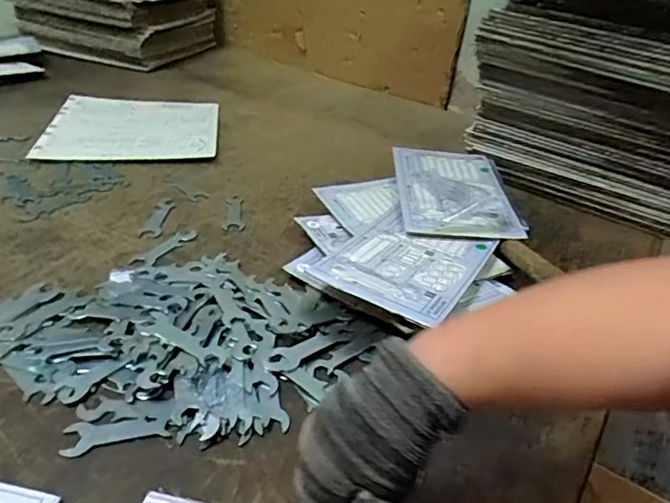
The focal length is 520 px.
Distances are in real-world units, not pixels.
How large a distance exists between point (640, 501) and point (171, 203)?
0.948m

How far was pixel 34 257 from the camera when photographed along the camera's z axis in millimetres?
606

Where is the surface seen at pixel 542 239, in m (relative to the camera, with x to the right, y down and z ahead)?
(0.290, -0.016, 0.725)

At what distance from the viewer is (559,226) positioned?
2.511ft

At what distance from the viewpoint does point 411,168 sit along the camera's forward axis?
2.530 feet

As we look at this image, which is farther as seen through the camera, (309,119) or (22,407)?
(309,119)

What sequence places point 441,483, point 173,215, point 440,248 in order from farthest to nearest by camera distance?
point 173,215
point 440,248
point 441,483

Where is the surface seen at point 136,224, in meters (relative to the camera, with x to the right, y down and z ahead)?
(-0.259, -0.035, 0.676)

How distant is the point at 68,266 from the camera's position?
0.600m

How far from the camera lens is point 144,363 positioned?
18.10 inches

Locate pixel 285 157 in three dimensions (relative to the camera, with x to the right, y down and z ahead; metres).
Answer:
(-0.086, -0.163, 0.897)

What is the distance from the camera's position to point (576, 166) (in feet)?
2.571

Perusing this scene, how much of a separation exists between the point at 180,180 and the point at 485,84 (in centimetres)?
49.2

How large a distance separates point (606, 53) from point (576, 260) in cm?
27.1

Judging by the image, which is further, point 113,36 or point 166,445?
point 113,36

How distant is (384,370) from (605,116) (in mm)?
611

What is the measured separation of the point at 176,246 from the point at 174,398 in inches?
9.65

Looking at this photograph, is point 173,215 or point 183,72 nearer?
point 173,215

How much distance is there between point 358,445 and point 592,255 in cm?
57.9

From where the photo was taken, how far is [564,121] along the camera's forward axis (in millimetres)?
765

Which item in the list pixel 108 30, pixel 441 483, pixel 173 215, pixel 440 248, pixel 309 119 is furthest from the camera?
pixel 108 30

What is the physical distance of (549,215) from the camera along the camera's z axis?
0.791 metres

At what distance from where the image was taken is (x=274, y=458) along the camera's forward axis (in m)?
0.410
